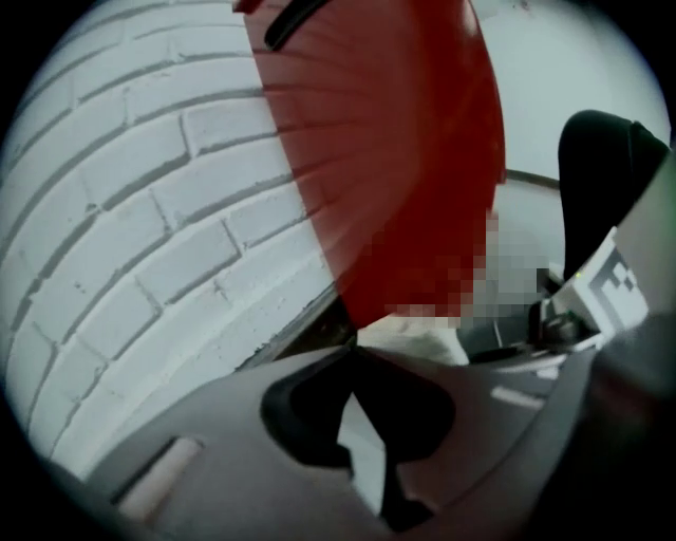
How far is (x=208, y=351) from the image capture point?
174 mm

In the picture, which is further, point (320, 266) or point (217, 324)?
point (320, 266)

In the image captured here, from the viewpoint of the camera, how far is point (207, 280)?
0.540 ft

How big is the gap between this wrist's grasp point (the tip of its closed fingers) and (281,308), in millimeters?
182

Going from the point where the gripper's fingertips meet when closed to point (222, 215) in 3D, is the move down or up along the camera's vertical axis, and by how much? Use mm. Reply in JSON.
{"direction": "up", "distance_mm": 118}

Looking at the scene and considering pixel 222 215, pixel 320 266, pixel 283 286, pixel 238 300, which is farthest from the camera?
pixel 320 266

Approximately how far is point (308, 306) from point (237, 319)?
125mm

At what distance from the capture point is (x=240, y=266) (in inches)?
7.65

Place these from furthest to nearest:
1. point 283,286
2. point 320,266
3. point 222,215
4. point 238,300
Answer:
point 320,266, point 283,286, point 238,300, point 222,215

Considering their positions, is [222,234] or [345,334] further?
[345,334]

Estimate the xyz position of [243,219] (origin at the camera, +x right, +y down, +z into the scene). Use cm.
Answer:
(-13.1, -6.4, 18.3)

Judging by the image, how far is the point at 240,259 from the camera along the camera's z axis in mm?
192

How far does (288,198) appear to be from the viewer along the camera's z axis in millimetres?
225

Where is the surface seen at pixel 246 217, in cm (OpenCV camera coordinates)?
(-12.8, -6.8, 18.6)

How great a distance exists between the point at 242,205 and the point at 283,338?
0.703 ft

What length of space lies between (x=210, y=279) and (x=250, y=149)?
0.576ft

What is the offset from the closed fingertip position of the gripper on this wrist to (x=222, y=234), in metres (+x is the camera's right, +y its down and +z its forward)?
(-0.158, -0.096, 0.057)

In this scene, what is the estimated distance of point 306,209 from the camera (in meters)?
0.254

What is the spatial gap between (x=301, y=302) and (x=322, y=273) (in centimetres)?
6.8

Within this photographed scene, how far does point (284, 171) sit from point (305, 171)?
0.034 metres

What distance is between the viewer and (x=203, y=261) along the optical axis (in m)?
0.156

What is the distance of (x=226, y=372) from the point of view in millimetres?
195

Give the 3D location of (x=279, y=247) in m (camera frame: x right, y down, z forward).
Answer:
(-0.098, -0.031, 0.233)

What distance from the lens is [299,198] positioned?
239mm

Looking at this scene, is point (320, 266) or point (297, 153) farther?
point (320, 266)

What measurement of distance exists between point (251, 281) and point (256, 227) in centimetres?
7.7
